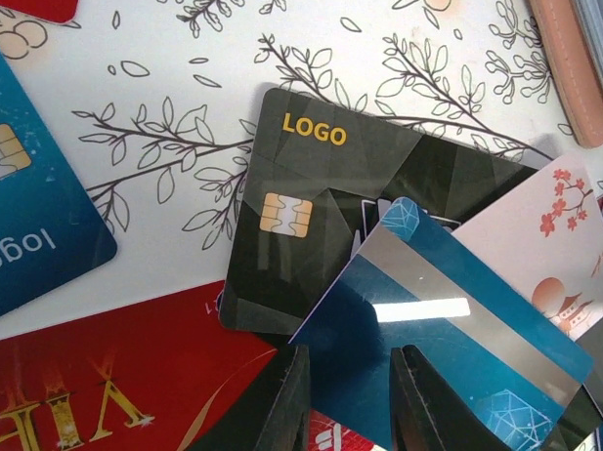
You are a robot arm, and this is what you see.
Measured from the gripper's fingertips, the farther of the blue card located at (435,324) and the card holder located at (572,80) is the card holder.
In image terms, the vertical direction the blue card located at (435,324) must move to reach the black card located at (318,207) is up.
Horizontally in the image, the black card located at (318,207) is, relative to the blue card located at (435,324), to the left.
